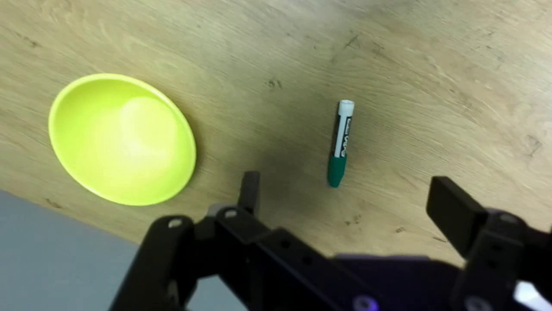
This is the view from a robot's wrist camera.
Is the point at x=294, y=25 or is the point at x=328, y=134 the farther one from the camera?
point at x=328, y=134

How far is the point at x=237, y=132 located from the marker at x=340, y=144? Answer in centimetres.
14.0

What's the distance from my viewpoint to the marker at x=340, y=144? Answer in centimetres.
41.9

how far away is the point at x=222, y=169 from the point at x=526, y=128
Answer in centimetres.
41.7

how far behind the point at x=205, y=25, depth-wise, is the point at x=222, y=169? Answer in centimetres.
8.6

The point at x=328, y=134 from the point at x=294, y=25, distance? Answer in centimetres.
14.7

